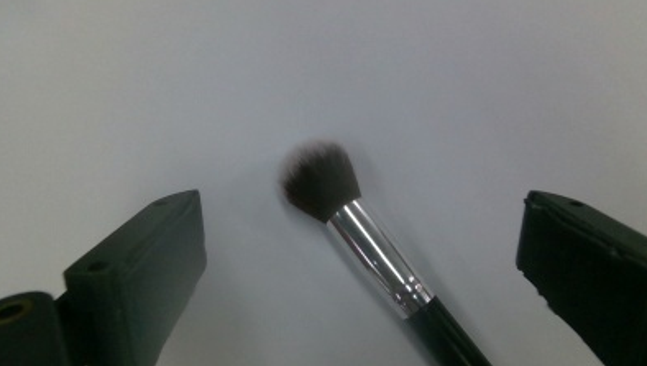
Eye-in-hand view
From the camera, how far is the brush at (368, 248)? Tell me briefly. About 14.5cm from the camera.
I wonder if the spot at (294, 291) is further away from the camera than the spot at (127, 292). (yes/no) Yes
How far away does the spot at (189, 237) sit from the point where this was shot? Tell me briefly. 8.7cm from the camera.
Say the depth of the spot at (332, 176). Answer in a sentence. The depth is 14.9cm.
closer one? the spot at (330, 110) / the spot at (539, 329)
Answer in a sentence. The nearer one is the spot at (539, 329).
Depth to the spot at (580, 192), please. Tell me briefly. 16.1cm or so.
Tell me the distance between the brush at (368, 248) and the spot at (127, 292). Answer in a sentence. They're about 9.9cm apart.
